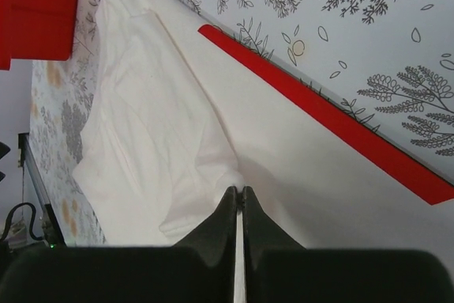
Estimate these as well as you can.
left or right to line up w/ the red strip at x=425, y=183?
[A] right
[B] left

A

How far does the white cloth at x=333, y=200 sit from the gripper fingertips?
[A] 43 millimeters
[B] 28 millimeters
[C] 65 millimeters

A

